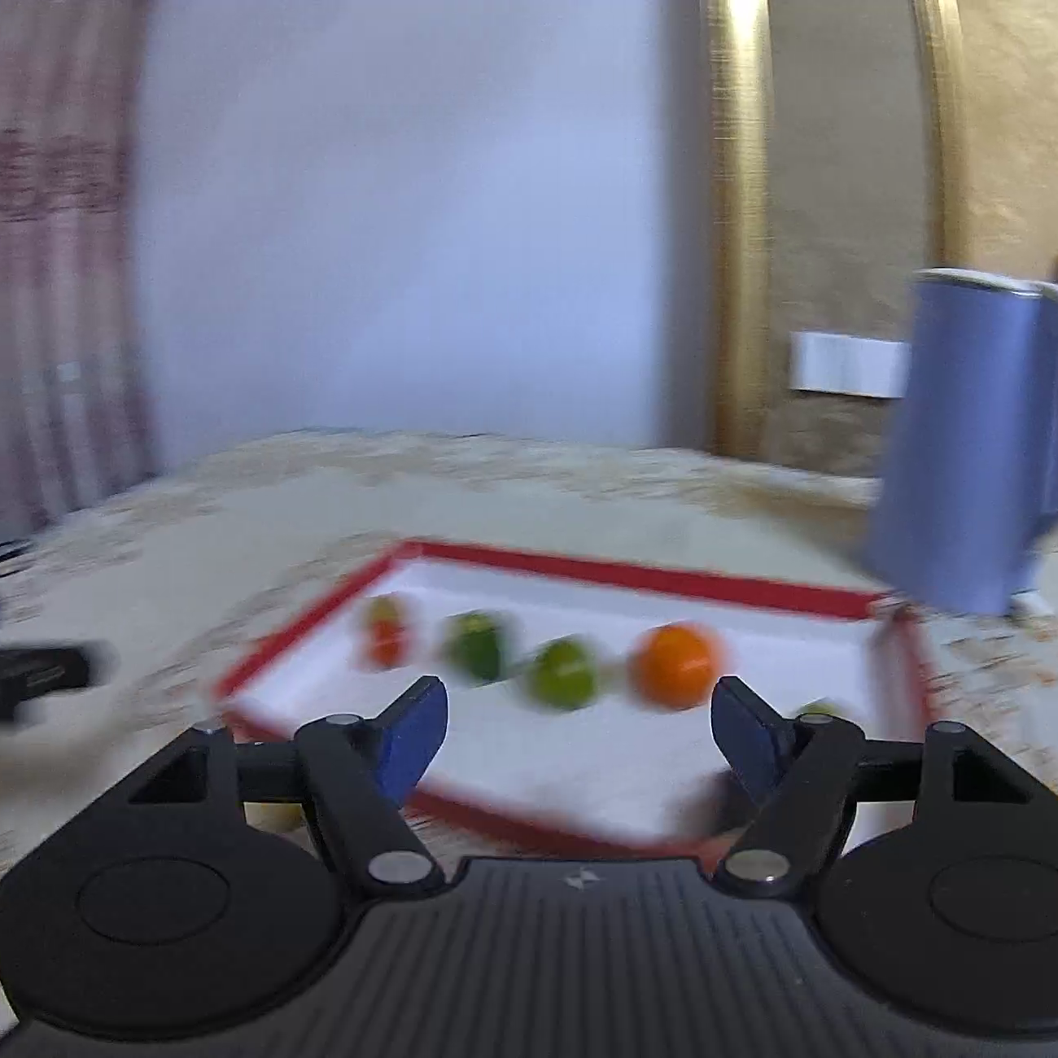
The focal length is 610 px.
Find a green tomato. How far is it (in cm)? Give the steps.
Position in the image: (561, 677)
Edge pixels: (558, 639), (568, 710)
Span in the image = √((568 - 558)² + (710 - 639)²) = 72 px
True span ≈ 3.4 cm
Distance from the camera = focal length · true span / span in the image = 610 · 3.4 / 72 = 28.8 cm
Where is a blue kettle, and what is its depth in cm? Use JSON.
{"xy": [977, 442], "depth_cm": 32.5}
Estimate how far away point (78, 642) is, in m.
0.318
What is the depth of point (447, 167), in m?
0.876
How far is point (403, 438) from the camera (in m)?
0.777
